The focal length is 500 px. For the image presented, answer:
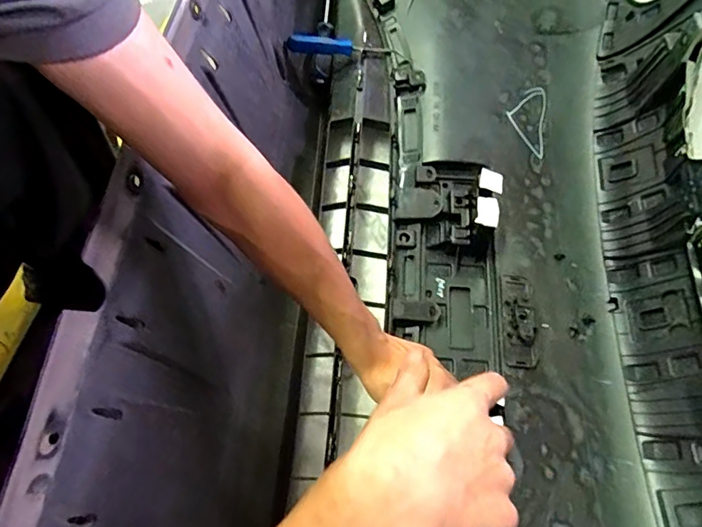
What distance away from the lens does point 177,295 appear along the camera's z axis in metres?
0.48

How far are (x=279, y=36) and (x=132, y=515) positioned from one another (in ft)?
2.09

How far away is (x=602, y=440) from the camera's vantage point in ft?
2.04

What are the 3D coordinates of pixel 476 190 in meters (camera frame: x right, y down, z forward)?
(0.173, -0.101, 0.691)

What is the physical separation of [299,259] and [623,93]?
610mm

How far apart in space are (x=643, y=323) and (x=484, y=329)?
205 millimetres

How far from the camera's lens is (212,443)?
0.53m

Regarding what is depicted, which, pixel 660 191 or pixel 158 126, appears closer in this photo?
pixel 158 126

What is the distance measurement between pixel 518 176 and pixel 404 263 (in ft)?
0.75

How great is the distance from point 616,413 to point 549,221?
286 mm

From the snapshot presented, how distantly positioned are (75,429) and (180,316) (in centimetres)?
14.4

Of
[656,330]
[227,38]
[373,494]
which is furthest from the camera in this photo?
[656,330]

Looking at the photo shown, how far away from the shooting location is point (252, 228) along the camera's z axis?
43.3cm

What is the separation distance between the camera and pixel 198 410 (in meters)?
0.51

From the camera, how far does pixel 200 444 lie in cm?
50.7

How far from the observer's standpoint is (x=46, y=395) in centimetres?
34.1

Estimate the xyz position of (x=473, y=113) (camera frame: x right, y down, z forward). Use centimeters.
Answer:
(19.9, -24.4, 81.5)

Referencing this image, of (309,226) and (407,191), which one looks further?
(407,191)

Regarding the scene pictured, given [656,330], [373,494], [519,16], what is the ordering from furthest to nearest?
1. [519,16]
2. [656,330]
3. [373,494]

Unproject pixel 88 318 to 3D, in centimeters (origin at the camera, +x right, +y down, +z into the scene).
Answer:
(-19.8, 4.2, 37.9)

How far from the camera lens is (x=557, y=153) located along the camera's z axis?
2.683 feet

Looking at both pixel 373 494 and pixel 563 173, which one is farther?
pixel 563 173

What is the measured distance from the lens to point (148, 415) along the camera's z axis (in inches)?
17.18
